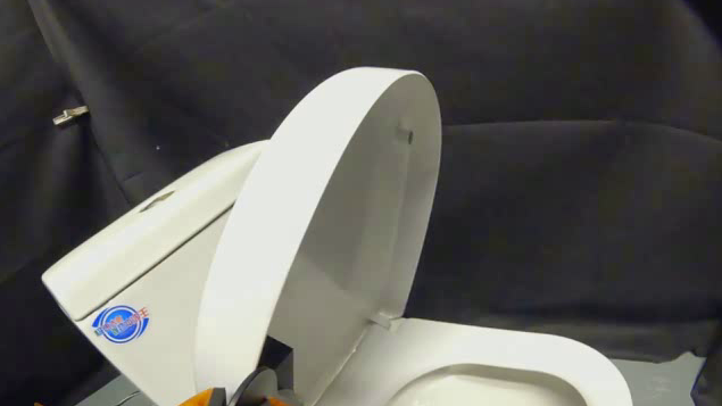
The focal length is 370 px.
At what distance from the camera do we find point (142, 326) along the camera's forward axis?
0.300m

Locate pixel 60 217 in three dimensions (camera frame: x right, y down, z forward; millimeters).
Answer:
(-908, 24, 876)

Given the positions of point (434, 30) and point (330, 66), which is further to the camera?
point (330, 66)

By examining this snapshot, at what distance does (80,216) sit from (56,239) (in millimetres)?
120

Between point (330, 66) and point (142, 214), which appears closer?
point (142, 214)

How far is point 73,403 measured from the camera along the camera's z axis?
80.4 centimetres

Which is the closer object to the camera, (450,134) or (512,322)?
(450,134)

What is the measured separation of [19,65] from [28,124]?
260 mm

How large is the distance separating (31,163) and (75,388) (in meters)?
0.899

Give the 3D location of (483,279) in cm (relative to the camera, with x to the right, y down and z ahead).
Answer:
(28.3, 17.9, 79.2)

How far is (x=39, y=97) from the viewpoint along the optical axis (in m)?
0.823

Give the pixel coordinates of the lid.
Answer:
(321, 224)

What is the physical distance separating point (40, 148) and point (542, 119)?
1.305 m

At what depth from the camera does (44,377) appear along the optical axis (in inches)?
29.06

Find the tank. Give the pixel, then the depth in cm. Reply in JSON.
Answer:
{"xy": [143, 271], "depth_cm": 30.4}

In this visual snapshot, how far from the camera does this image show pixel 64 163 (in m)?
0.903

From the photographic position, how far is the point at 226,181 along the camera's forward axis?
401mm

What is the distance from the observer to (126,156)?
3.444 feet

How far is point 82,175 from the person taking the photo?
0.957 meters
